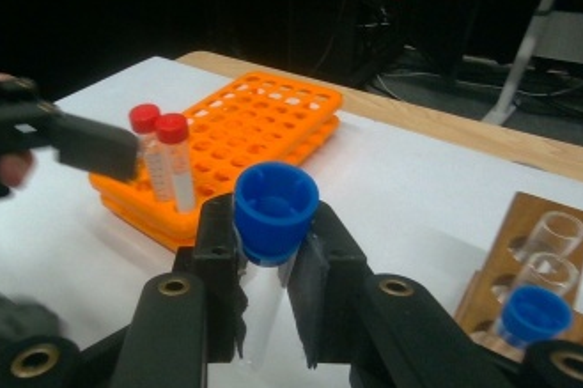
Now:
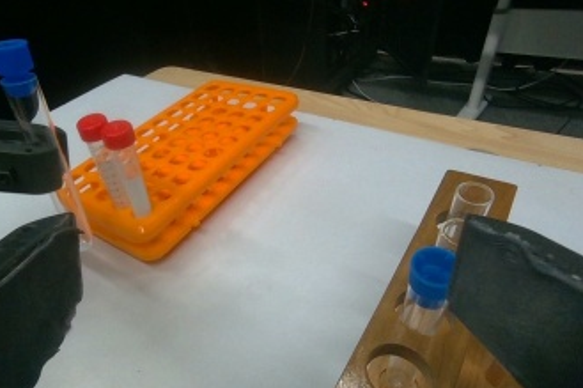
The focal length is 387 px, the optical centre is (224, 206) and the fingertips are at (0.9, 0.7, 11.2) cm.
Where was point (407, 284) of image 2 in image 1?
[494, 317]
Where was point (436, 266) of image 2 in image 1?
[534, 306]
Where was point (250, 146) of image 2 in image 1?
[294, 144]
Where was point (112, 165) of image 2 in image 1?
[161, 158]
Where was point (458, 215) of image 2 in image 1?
[543, 247]
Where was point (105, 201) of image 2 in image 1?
[146, 191]
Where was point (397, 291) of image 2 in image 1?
[474, 320]
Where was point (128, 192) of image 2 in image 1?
[174, 186]
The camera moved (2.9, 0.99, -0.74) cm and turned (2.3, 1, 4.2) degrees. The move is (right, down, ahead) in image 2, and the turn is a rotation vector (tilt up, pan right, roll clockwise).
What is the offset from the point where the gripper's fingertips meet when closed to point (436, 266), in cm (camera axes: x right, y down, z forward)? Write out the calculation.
Match in image 1: (534, 306)
Lens distortion: small
Corrected for the turn = (534, 306) rotated by (-2.3, -1, -4.2) degrees = (533, 298)
Parallax in x = 533 - 436 = 97 px
Pixels from centre = 533 - 224 = 309 px
Depth = (focal length * move right - pixels from centre * move ahead) / parallax = (387 * 2.9 - 309 * (-0.74)) / 97 = (1122.3 - (-228.66)) / 97 = 1350.96 / 97 = 13.9 cm
Right of the camera = (x - centre x) * depth / focal length = (436 - 224) * 13.9 / 387 = 7.6 cm
Down from the camera = (y - centre y) * depth / focal length = (266 - 206) * 13.9 / 387 = 2.2 cm
Offset = (right, down, depth) - fingertips = (7.6, 2.2, 13.9) - (0.9, 0.7, 11.2) = (6.7, 1.5, 2.7) cm
If I closed now, would that point be between the fingertips? no
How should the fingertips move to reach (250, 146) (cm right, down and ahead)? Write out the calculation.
Match in image 1: (294, 144)
Lens distortion: small
Corrected for the turn = (294, 144) rotated by (-2.3, -1, -4.2) degrees = (283, 155)
Parallax in x = 283 - 250 = 33 px
Pixels from centre = 283 - 224 = 59 px
Depth = (focal length * move right - pixels from centre * move ahead) / parallax = (387 * 2.9 - 59 * (-0.74)) / 33 = (1122.3 - (-43.66)) / 33 = 1165.96 / 33 = 35.3 cm
Right of the camera = (x - centre x) * depth / focal length = (250 - 224) * 35.3 / 387 = 2.4 cm
Down from the camera = (y - centre y) * depth / focal length = (146 - 206) * 35.3 / 387 = -5.5 cm
Offset = (right, down, depth) - fingertips = (2.4, -5.5, 35.3) - (0.9, 0.7, 11.2) = (1.5, -6.2, 24.1) cm
If I closed now, would that point be between the fingertips? no
